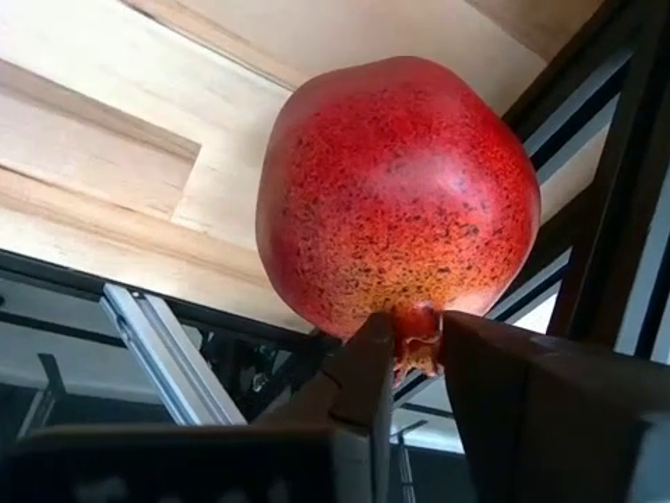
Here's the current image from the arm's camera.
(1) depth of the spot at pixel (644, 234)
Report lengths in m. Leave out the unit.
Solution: 0.098
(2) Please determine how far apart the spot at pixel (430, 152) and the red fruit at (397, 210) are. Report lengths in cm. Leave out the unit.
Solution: 1.5
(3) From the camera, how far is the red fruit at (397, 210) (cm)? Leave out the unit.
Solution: 10.1
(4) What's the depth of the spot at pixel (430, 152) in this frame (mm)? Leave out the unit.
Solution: 101
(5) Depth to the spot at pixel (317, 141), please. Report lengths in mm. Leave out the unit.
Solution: 106
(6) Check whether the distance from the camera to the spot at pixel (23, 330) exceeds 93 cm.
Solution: Yes
